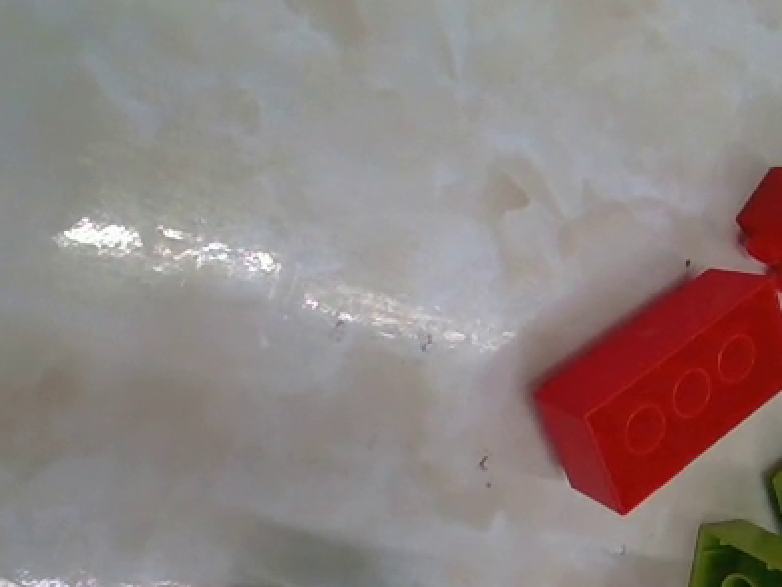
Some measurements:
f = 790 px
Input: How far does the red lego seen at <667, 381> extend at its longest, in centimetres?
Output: Approximately 6.7 cm.
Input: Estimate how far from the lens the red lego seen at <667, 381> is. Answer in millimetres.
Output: Approximately 187 mm.
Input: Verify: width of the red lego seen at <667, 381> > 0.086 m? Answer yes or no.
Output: No.
